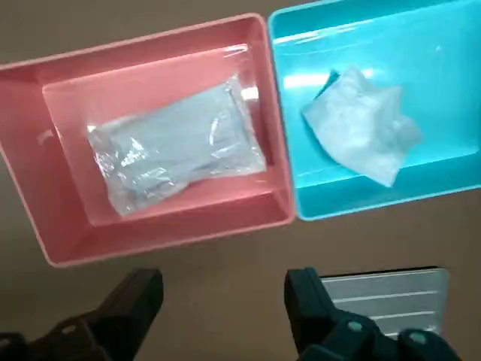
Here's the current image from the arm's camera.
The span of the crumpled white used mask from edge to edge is 15.0 cm.
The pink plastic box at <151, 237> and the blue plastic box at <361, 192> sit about 29.0 cm from each other.
